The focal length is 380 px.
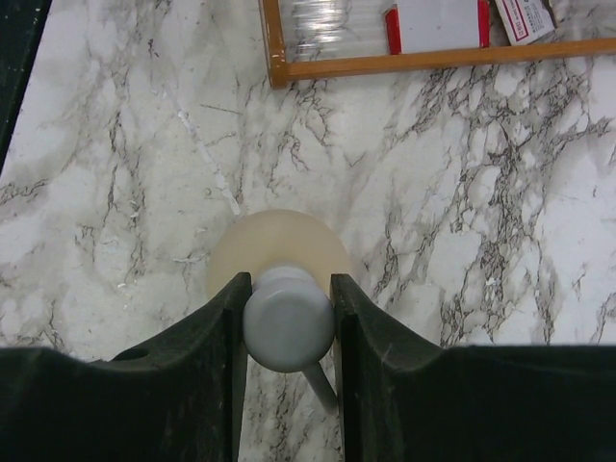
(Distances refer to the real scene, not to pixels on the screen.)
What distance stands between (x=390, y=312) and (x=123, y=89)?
275 mm

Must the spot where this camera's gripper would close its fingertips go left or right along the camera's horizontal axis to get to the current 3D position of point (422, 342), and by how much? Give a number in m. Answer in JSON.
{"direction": "right", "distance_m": 0.031}

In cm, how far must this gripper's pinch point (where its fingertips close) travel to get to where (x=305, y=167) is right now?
17.1

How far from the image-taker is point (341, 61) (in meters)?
0.274

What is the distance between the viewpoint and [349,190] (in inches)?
12.21

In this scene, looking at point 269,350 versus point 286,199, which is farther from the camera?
point 286,199

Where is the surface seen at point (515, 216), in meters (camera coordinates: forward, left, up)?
(0.330, -0.180, 0.015)

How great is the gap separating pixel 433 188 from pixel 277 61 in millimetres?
161

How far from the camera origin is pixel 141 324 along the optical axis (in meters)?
0.294

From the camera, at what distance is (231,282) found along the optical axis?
13.2 centimetres

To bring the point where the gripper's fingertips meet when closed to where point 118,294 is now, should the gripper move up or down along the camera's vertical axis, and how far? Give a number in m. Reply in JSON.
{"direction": "down", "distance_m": 0.029}

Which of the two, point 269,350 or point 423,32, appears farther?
point 423,32

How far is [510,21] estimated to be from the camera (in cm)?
30.1

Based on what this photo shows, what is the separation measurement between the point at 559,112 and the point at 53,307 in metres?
0.449

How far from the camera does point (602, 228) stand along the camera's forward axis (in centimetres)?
34.2

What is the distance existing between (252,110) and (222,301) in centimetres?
22.1

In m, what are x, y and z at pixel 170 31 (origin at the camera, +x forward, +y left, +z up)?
(0.287, 0.106, 0.154)

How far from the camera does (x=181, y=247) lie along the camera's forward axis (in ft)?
0.969

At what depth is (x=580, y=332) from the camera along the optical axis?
1.129ft

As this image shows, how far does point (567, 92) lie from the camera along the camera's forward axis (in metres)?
0.331

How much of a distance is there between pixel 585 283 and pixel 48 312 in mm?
455

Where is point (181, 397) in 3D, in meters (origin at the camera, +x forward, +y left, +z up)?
(0.062, 0.021, -0.027)

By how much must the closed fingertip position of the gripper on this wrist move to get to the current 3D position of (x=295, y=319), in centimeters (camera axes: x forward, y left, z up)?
(-3.2, -0.2, -0.8)

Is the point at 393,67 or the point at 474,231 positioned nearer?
the point at 393,67

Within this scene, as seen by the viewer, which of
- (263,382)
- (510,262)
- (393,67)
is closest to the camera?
(393,67)

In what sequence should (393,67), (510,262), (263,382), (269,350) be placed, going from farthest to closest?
(510,262) > (263,382) > (393,67) > (269,350)

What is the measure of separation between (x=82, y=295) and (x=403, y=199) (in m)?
0.265
